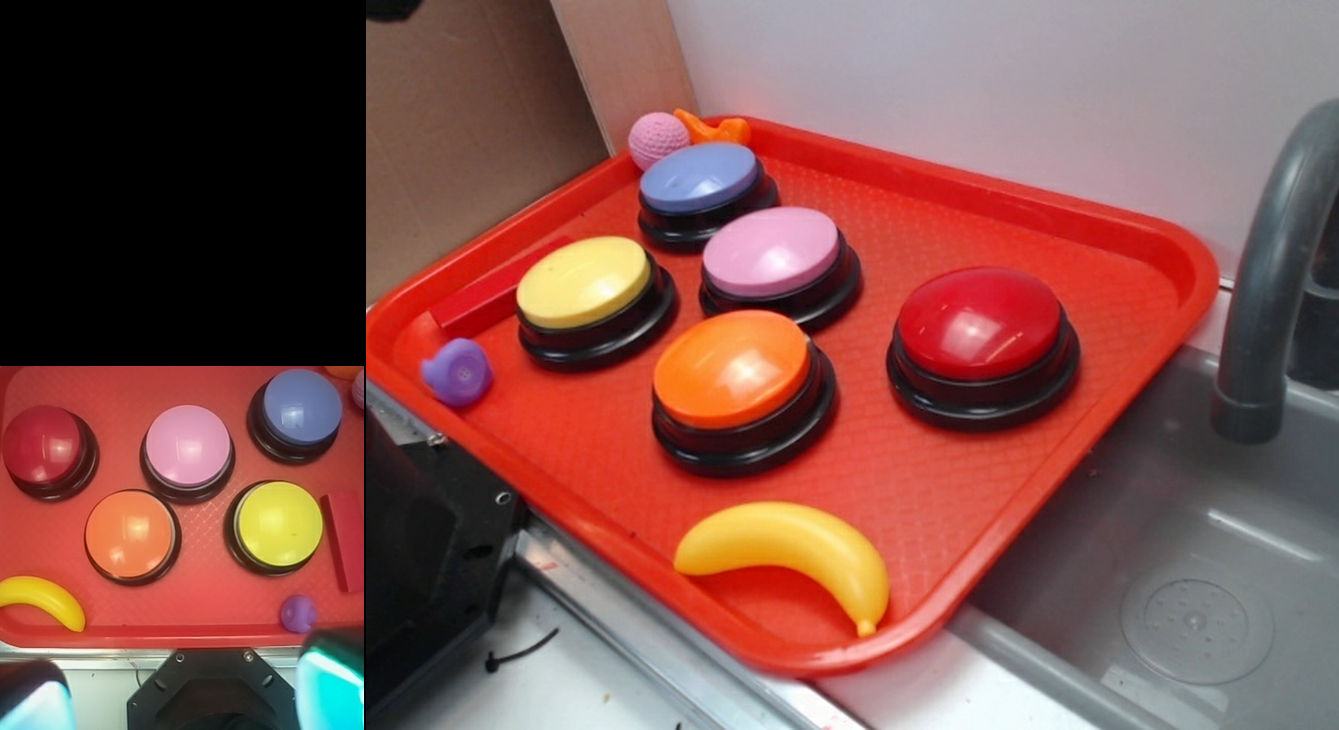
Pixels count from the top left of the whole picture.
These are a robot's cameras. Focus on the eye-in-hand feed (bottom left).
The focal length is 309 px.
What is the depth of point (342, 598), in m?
0.287
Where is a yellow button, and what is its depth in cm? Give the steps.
Location: (278, 524)
Edges: (235, 524), (322, 524)
Size in pixels = 322 − 235 = 87 px
True size ≈ 7.3 cm
Depth = focal length × true size ÷ size in pixels = 309 × 7.3 ÷ 87 = 25.9 cm
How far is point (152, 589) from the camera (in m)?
0.285
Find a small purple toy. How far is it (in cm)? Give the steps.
Location: (297, 612)
Edges: (298, 595), (298, 632)
Size in pixels = 632 − 595 = 37 px
True size ≈ 3.2 cm
Depth = focal length × true size ÷ size in pixels = 309 × 3.2 ÷ 37 = 26.7 cm
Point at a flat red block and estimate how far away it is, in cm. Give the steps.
Location: (348, 541)
Edges: (338, 492), (359, 590)
Size in pixels = √((359 − 338)² + (590 − 492)²) = 100 px
True size ≈ 9.1 cm
Depth = focal length × true size ÷ size in pixels = 309 × 9.1 ÷ 100 = 28.1 cm
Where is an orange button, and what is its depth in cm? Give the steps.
Location: (130, 533)
Edges: (132, 490), (132, 585)
Size in pixels = 585 − 490 = 95 px
True size ≈ 7.9 cm
Depth = focal length × true size ÷ size in pixels = 309 × 7.9 ÷ 95 = 25.7 cm
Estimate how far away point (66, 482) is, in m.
0.270
